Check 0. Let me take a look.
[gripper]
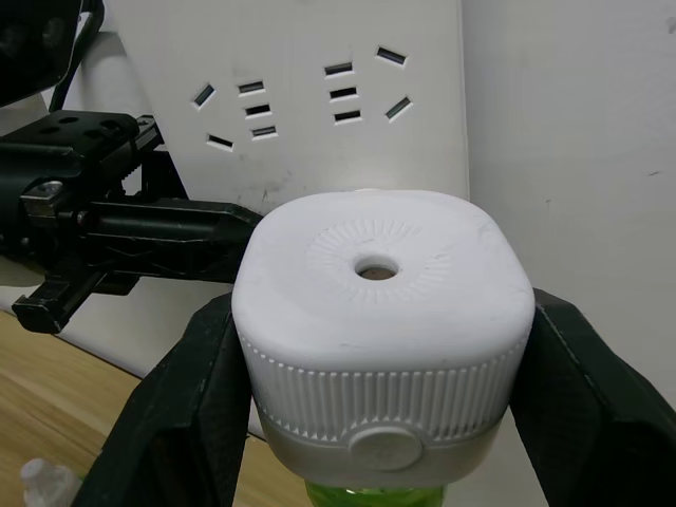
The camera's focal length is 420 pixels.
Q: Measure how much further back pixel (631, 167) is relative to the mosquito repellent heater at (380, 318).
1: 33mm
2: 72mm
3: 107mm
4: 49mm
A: 2
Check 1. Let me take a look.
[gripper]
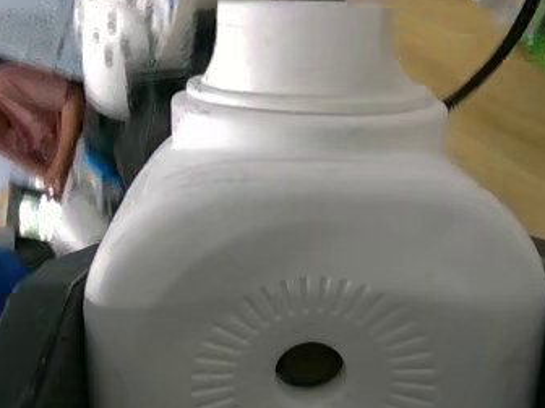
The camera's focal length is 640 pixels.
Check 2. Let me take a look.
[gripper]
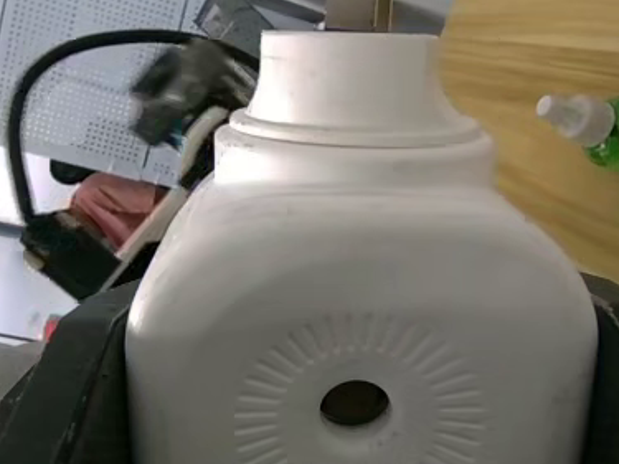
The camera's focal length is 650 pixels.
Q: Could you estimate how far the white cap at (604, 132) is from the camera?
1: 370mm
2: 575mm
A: 1
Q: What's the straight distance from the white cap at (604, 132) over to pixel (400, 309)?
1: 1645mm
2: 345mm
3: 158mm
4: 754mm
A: 2
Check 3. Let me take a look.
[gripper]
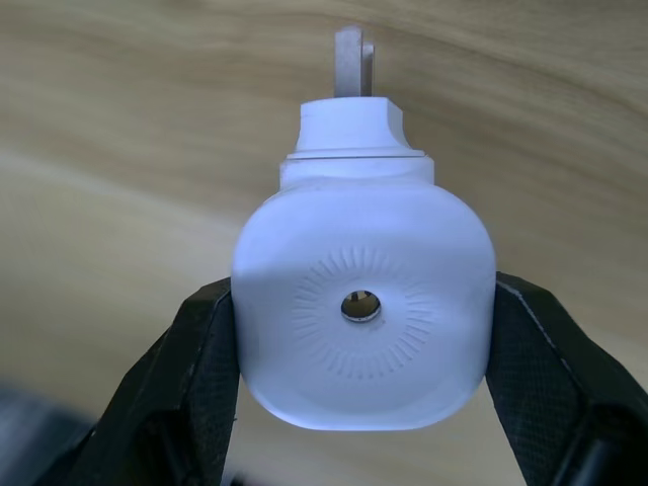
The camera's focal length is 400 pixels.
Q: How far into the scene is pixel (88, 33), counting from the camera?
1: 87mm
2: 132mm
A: 2
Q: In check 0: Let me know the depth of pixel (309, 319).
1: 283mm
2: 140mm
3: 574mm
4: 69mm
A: 4
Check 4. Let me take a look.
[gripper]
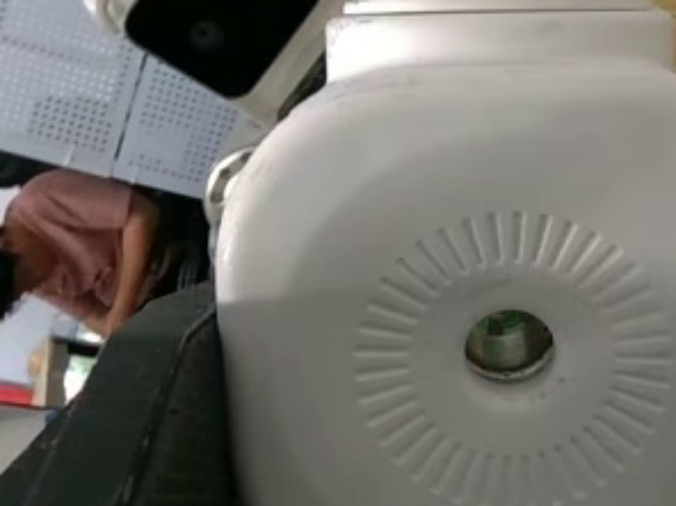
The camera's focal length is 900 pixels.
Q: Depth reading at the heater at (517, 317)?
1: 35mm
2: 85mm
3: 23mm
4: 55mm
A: 2
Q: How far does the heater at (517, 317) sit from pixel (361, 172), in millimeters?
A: 21mm
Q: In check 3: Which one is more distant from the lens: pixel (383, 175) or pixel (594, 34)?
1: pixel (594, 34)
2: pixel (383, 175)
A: 1
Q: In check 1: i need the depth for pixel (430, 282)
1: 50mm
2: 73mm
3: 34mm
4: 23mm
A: 2
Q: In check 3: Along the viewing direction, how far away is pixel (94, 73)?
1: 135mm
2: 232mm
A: 1
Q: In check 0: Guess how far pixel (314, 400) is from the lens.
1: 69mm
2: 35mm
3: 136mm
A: 1
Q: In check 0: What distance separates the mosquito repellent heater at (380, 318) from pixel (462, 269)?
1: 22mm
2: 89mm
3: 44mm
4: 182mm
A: 1
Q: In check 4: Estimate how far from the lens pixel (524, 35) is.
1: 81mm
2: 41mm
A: 1
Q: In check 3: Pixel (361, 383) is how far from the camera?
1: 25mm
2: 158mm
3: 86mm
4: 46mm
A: 3
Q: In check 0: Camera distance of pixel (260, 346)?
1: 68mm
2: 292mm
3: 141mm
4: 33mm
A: 1
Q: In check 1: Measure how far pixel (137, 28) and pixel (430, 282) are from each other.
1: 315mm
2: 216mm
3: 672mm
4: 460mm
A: 2
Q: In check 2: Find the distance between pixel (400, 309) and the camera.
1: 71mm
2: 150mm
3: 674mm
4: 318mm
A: 1
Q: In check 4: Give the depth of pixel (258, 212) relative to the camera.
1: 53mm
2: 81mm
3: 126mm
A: 2
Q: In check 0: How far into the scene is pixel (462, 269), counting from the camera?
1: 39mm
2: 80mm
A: 2
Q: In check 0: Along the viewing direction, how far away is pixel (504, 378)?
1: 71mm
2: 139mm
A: 1
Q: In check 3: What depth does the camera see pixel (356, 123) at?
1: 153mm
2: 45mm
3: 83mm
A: 3
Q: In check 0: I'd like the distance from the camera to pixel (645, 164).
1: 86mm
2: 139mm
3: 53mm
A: 2
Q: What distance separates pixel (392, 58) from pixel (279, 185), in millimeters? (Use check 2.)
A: 19mm
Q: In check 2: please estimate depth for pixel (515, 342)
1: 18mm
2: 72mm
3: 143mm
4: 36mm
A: 2
